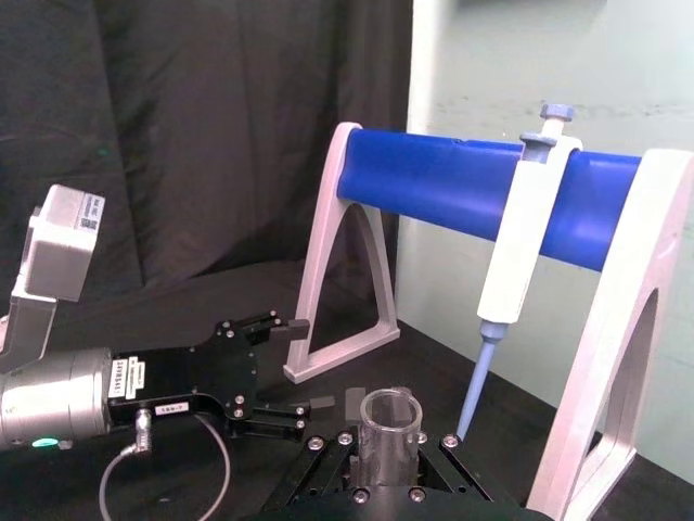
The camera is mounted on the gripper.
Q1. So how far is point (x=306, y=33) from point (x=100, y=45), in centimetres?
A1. 31.2

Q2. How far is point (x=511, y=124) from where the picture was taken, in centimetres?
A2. 72.4

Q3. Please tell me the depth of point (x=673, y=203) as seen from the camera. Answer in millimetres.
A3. 230

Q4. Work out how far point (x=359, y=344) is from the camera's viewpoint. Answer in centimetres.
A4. 54.7

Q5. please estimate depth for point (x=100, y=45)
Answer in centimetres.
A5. 56.6

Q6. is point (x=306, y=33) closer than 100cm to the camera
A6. Yes

